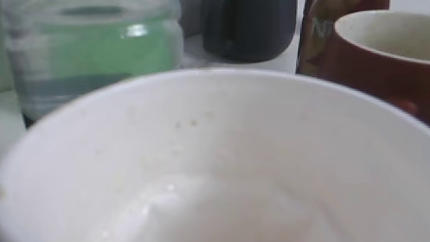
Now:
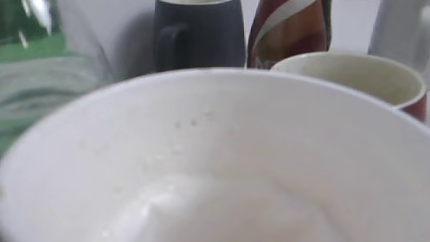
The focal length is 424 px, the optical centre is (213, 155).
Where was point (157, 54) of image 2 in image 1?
[206, 13]
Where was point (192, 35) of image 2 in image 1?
out of view
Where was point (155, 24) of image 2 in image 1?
out of view
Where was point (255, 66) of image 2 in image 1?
[312, 26]
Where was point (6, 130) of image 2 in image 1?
[70, 44]
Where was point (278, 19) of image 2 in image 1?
out of view
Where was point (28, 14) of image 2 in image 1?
out of view
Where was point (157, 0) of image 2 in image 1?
out of view
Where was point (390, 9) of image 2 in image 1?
out of view
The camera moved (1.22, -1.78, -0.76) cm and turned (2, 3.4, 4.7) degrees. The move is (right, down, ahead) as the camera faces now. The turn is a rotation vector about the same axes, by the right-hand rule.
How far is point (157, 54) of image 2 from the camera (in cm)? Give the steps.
In image 1: (206, 13)
Lens distortion: small
Without the rotation = (206, 13) rotated by (-2, -3.4, -4.7) degrees = (170, 31)
Shift in y = 31 - 54 = -23 px
Pixels from centre = 31 - 155 = -124 px
Depth = (focal length * move down - pixels from centre * move ahead) / shift = (424 * (-1.78) - (-124) * (-0.76)) / (-23) = (-754.72 - 94.24) / (-23) = -848.96 / (-23) = 36.9 cm
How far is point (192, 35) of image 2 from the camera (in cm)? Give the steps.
In image 1: out of view, so can't triangulate
Depth by eye ~ 36.6 cm
